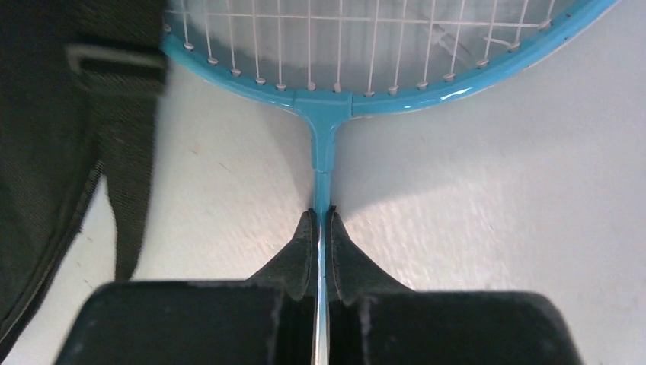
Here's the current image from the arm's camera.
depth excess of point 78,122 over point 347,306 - 10.3 cm
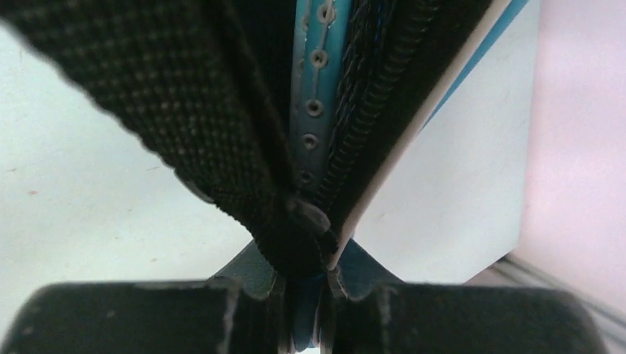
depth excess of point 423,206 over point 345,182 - 30.6 cm
